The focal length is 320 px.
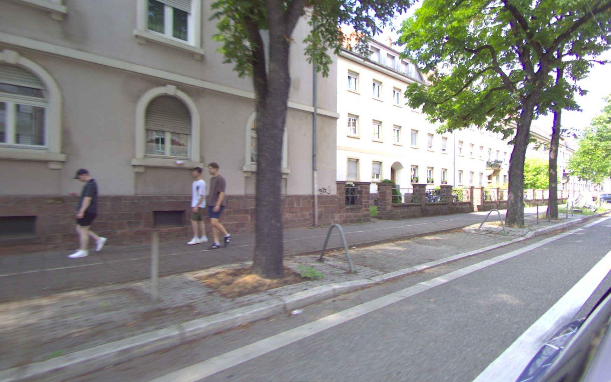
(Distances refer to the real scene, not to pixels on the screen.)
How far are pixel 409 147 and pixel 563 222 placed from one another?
13.3 meters

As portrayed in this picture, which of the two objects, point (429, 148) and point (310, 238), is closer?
point (310, 238)

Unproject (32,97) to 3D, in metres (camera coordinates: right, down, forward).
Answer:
(-5.53, -1.77, 6.50)

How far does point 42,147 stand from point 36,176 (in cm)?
61

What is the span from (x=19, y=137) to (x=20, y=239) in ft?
6.71

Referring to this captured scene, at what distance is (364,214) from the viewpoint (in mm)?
12986

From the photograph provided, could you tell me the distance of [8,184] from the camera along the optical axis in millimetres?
6169

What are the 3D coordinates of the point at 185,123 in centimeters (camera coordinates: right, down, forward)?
(-313, -165, 848)

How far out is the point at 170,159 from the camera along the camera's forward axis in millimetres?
8204

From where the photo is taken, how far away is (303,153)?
1099cm

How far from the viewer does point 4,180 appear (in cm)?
613

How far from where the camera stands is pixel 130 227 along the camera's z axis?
24.4 feet

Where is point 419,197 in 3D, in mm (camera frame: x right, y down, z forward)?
(6059, 502, 16166)

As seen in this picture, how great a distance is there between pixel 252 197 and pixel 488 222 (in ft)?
32.4

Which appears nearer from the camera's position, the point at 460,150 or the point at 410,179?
the point at 410,179

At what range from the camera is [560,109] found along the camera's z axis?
13.2 meters

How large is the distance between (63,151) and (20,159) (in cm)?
70

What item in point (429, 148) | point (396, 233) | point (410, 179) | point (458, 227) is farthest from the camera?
point (429, 148)

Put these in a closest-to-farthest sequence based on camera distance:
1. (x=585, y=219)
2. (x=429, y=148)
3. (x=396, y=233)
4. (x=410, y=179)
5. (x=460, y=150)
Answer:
(x=396, y=233), (x=585, y=219), (x=410, y=179), (x=429, y=148), (x=460, y=150)

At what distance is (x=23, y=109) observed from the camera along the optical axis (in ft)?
21.8

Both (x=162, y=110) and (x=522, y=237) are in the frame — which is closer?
(x=162, y=110)

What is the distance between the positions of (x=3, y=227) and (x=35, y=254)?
0.76 m

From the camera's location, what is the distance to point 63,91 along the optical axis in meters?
6.68
